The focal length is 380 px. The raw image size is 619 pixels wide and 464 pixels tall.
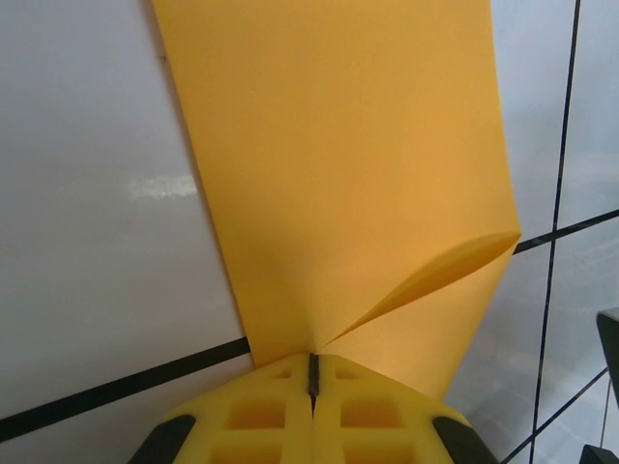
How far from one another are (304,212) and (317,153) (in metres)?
0.014

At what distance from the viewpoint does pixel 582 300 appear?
0.192 metres

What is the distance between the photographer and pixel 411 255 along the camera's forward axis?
11.1 cm

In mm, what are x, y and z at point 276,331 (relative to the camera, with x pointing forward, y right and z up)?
(88, -7, -22)

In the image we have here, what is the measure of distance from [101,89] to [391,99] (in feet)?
0.216

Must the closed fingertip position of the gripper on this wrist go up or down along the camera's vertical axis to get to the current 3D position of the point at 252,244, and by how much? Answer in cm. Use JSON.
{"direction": "up", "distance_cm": 3.2}

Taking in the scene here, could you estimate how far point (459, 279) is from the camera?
127 mm

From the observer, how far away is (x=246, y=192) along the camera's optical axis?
7.8 cm

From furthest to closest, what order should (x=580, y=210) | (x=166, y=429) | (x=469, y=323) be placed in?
(x=580, y=210) → (x=469, y=323) → (x=166, y=429)

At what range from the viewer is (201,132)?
71 mm

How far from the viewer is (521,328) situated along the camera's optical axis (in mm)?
159

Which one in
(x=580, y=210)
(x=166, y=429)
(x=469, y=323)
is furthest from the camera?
(x=580, y=210)

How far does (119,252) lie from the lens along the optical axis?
0.067 m

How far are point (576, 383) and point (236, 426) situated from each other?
0.707 ft

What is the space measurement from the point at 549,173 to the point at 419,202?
0.078 m

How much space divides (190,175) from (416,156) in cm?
6.3

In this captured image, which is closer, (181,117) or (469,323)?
(181,117)

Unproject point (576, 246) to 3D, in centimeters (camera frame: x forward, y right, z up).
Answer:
(17.8, 12.6, -0.6)

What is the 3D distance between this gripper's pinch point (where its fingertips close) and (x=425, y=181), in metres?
0.061

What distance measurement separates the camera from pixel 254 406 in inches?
2.81

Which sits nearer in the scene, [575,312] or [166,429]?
[166,429]

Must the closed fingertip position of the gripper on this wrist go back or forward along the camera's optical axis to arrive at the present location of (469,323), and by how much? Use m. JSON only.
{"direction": "forward", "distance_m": 0.041}

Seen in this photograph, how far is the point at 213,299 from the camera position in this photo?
78 mm

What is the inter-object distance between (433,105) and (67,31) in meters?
0.086

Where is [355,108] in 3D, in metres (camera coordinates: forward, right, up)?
(0.090, 0.011, 0.030)

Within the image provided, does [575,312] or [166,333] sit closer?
[166,333]

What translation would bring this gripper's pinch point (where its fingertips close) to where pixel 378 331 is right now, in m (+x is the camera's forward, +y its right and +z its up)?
(0.014, 0.019, 0.007)
